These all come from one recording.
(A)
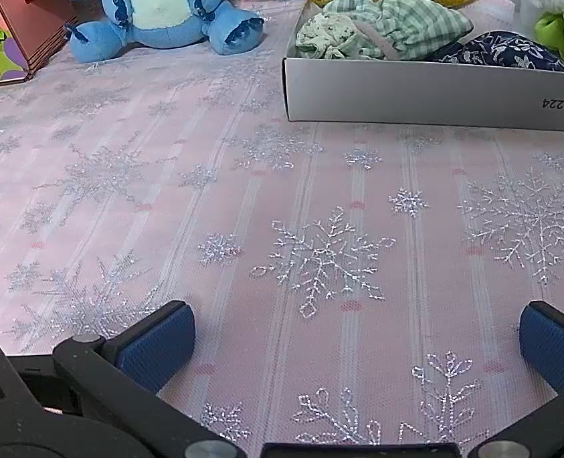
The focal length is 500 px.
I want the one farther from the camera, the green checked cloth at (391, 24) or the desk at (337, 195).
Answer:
green checked cloth
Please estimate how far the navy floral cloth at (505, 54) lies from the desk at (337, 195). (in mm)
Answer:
126
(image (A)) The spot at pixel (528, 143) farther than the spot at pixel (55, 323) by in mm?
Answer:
56
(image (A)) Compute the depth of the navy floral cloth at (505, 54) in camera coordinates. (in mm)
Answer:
234
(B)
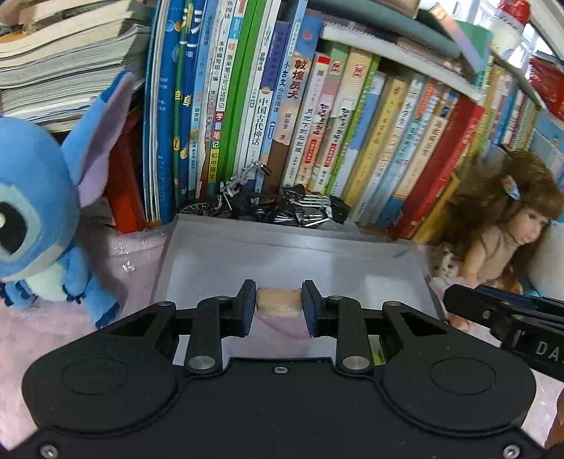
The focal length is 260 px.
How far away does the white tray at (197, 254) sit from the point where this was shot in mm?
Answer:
271
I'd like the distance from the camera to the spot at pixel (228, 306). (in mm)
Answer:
102
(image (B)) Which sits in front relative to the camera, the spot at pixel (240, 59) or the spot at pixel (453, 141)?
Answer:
spot at pixel (240, 59)
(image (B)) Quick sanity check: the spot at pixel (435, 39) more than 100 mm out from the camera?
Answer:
Yes
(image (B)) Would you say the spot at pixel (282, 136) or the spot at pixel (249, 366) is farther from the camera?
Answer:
spot at pixel (282, 136)
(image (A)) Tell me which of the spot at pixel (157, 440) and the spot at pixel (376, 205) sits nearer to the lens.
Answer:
spot at pixel (157, 440)
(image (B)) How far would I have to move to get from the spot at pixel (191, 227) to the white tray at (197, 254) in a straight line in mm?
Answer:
30
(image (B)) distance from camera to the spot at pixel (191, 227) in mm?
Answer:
277
